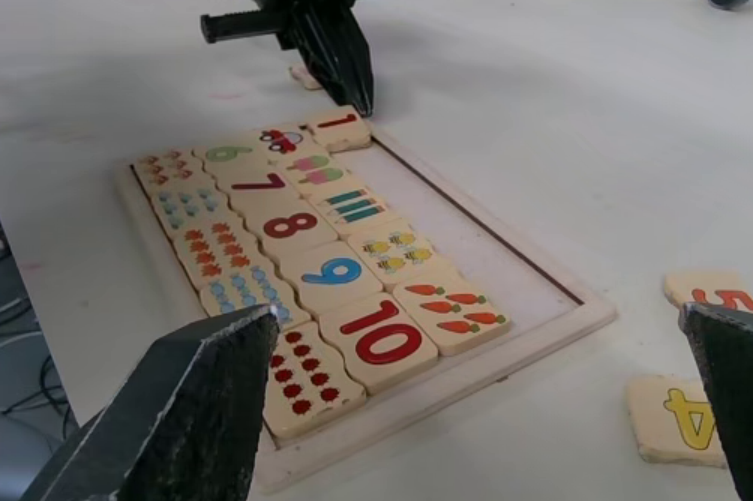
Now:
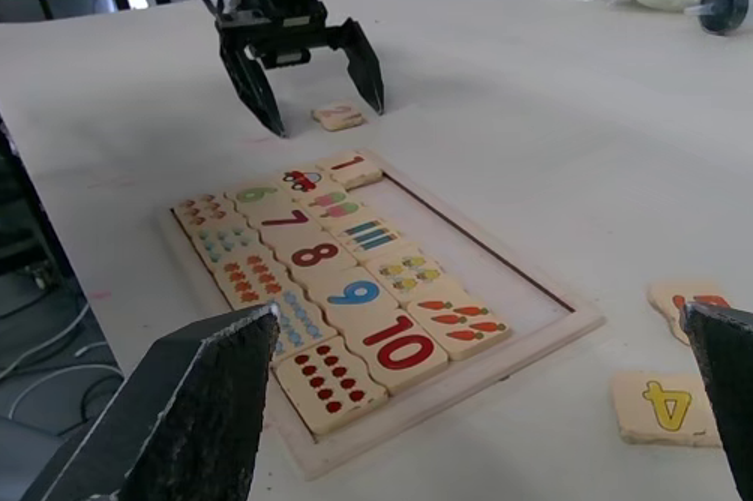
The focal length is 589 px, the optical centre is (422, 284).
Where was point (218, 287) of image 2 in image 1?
[176, 257]
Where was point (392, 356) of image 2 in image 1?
[373, 348]
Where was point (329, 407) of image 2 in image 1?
[296, 407]
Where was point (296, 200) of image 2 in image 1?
[272, 162]
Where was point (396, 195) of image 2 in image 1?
[386, 163]
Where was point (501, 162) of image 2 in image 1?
[499, 132]
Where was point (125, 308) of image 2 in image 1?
[65, 280]
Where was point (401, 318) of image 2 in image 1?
[385, 304]
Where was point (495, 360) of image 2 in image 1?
[494, 357]
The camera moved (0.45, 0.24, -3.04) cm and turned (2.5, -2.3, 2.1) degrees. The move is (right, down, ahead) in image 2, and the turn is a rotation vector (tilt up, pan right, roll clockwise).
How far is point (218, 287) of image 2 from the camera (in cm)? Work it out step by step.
In image 1: (176, 257)
Lens distortion: small
Corrected for the turn = (176, 257) rotated by (-2.5, 2.3, -2.1) degrees = (203, 291)
Parallax in x = 203 - 218 = -15 px
Pixels from centre = 203 - 422 = -219 px
Depth = (focal length * move right - pixels from centre * move ahead) / parallax = (589 * 0.45 - (-219) * (-3.04)) / (-15) = (265.05 - 665.76) / (-15) = -400.71 / (-15) = 26.7 cm
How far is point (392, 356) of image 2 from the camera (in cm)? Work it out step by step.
In image 1: (373, 348)
Lens distortion: small
Corrected for the turn = (373, 348) rotated by (-2.5, 2.3, -2.1) degrees = (399, 375)
Parallax in y = 375 - 356 = 19 px
Pixels from centre = 375 - 284 = 91 px
Depth = (focal length * move down - pixels from centre * move ahead) / parallax = (589 * 0.24 - 91 * (-3.04)) / 19 = (141.36 - (-276.64)) / 19 = 418 / 19 = 22.0 cm
